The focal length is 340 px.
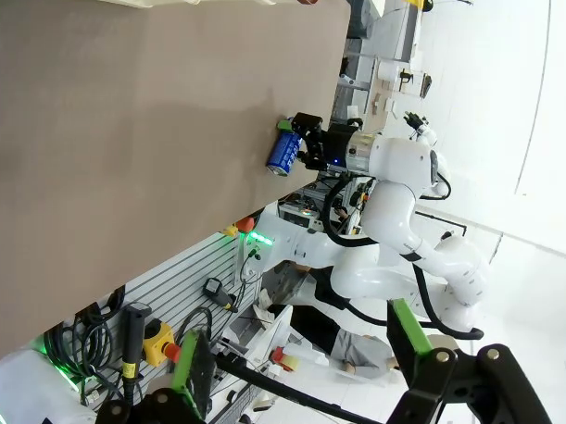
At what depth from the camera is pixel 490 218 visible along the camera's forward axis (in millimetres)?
3988

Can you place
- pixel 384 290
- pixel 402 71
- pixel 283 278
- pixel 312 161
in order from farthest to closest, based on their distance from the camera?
pixel 283 278 → pixel 402 71 → pixel 384 290 → pixel 312 161

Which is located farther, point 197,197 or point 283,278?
point 283,278

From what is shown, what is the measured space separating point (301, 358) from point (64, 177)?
1055mm

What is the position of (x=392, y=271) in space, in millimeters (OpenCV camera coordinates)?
(298, 162, 875)

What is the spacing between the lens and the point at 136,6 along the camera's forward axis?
296 millimetres

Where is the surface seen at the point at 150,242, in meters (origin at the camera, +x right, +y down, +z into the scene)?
(-0.194, 0.043, 0.464)

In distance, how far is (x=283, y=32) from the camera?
607mm

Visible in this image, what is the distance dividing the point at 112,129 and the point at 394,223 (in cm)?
49.4

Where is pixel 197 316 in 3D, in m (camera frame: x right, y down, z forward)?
(-0.242, 0.294, 0.901)

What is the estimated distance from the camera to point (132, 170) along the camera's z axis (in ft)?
1.280

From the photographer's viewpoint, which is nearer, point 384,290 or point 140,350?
point 140,350

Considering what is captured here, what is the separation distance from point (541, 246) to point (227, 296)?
4.641 m

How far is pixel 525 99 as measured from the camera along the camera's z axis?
10.922 ft

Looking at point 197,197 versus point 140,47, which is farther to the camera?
point 197,197

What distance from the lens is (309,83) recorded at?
81.2cm

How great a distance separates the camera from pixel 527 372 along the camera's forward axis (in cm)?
311.1

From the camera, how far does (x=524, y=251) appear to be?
382.8 centimetres

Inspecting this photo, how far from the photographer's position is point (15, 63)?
0.672ft

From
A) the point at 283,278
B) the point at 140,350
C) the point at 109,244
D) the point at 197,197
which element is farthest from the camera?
the point at 283,278

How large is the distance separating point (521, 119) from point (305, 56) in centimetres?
412.8

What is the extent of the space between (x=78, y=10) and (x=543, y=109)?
4.761m

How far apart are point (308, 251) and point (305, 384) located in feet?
7.784
